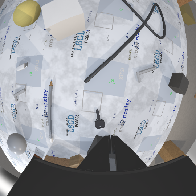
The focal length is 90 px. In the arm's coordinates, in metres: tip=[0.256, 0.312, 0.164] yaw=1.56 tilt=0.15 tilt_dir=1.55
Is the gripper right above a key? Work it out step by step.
Key: pixel (99, 121)
Going straight down, the gripper lands at: (103, 114)
Offset right in the image ≈ -0.008 m
Offset up in the image ≈ -0.012 m
Image right, in the arm's axes = (cos(yaw), sin(yaw)) = (cos(1.56), sin(1.56)) = (0.011, 1.000)
Image up, in the arm's axes = (-sin(yaw), cos(yaw)) = (-1.000, 0.011)
Move = offset right * image right + offset up * image up = -0.008 * (0.011, 1.000) + (-0.012) * (-1.000, 0.011) = (0.012, -0.008) m
New position = tip + move = (0.256, 0.312) + (0.012, -0.008) = (0.268, 0.304) m
Distance to move = sqrt(0.012^2 + (-0.008)^2) = 0.014 m
Lined up (within 0.02 m)? 0.014 < 0.02, so yes
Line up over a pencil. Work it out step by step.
Pencil: pixel (50, 111)
Going straight down, the gripper lands at: (103, 114)
Offset right in the image ≈ -0.098 m
Offset up in the image ≈ 0.009 m
Image right, in the arm's axes = (cos(yaw), sin(yaw)) = (cos(1.56), sin(1.56)) = (0.011, 1.000)
Image up, in the arm's axes = (-sin(yaw), cos(yaw)) = (-1.000, 0.011)
Move = offset right * image right + offset up * image up = -0.098 * (0.011, 1.000) + 0.009 * (-1.000, 0.011) = (-0.010, -0.098) m
New position = tip + move = (0.256, 0.312) + (-0.010, -0.098) = (0.246, 0.214) m
Distance to move = sqrt((-0.010)^2 + (-0.098)^2) = 0.099 m
Lined up to begin with (within 0.02 m)? 0.099 >= 0.02, so no
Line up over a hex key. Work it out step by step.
Hex key: pixel (144, 71)
Going straight down, the gripper lands at: (103, 114)
Offset right in the image ≈ 0.072 m
Offset up in the image ≈ 0.081 m
Image right, in the arm's axes = (cos(yaw), sin(yaw)) = (cos(1.56), sin(1.56)) = (0.011, 1.000)
Image up, in the arm's axes = (-sin(yaw), cos(yaw)) = (-1.000, 0.011)
Move = offset right * image right + offset up * image up = 0.072 * (0.011, 1.000) + 0.081 * (-1.000, 0.011) = (-0.080, 0.073) m
New position = tip + move = (0.256, 0.312) + (-0.080, 0.073) = (0.176, 0.385) m
Distance to move = sqrt((-0.080)^2 + 0.073^2) = 0.108 m
Lined up to begin with (within 0.02 m)? 0.108 >= 0.02, so no
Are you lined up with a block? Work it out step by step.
Block: pixel (75, 161)
Going straight down, the gripper lands at: (103, 114)
Offset right in the image ≈ -0.063 m
Offset up in the image ≈ -0.114 m
Image right, in the arm's axes = (cos(yaw), sin(yaw)) = (cos(1.56), sin(1.56)) = (0.011, 1.000)
Image up, in the arm's axes = (-sin(yaw), cos(yaw)) = (-1.000, 0.011)
Move = offset right * image right + offset up * image up = -0.063 * (0.011, 1.000) + (-0.114) * (-1.000, 0.011) = (0.113, -0.064) m
New position = tip + move = (0.256, 0.312) + (0.113, -0.064) = (0.369, 0.248) m
Distance to move = sqrt(0.113^2 + (-0.064)^2) = 0.130 m
Lined up (within 0.02 m)? 0.130 >= 0.02, so no
